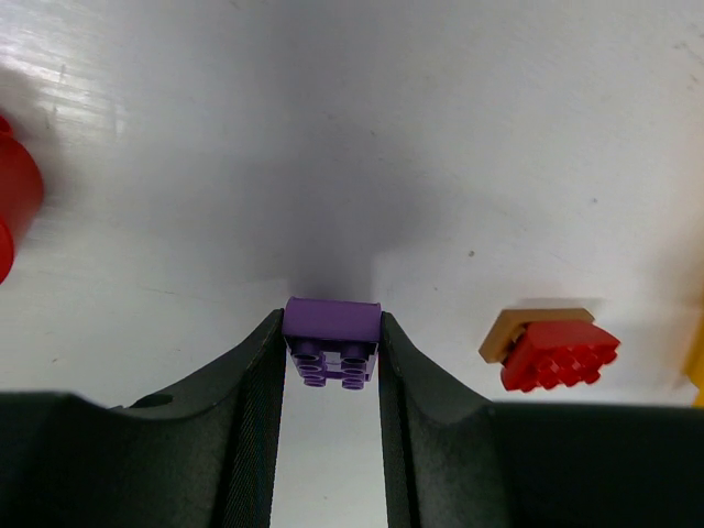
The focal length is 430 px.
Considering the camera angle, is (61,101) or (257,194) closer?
(61,101)

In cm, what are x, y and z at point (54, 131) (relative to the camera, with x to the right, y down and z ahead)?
(-7.9, -3.6, 11.4)

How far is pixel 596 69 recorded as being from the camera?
0.155m

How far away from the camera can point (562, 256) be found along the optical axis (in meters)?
0.215

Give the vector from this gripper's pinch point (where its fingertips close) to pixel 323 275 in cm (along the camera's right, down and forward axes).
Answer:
(-0.5, -1.4, 2.4)

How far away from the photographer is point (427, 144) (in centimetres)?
15.2

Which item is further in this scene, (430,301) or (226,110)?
(430,301)

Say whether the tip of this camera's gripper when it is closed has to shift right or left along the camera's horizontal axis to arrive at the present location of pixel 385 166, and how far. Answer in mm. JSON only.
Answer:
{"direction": "right", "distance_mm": 18}

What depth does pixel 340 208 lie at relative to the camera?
0.157 metres

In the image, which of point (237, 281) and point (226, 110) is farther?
point (237, 281)

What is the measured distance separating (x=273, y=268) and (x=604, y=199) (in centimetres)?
15.5

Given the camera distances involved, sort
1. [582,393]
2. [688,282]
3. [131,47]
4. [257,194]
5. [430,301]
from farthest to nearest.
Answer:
[582,393]
[688,282]
[430,301]
[257,194]
[131,47]

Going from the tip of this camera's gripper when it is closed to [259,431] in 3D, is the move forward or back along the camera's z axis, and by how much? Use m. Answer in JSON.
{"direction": "back", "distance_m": 0.049}

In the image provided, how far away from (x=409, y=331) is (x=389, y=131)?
0.341 ft

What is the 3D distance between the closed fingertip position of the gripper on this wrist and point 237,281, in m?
0.041

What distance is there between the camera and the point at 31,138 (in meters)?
0.113

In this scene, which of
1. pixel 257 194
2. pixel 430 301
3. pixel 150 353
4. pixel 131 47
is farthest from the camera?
pixel 430 301

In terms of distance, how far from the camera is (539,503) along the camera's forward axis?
31 millimetres

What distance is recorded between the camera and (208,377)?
3.44 inches

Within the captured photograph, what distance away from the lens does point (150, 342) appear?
0.166 metres

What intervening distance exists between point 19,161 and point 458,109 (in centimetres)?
13.1

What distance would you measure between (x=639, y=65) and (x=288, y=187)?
139 millimetres

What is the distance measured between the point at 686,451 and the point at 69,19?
13.6 centimetres

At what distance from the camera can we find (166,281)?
15.2cm

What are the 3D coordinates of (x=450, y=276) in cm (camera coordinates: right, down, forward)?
(4.6, 0.5, 19.7)

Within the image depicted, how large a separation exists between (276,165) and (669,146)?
176 millimetres

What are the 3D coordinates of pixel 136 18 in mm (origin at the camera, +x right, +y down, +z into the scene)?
(-53, -61, 105)
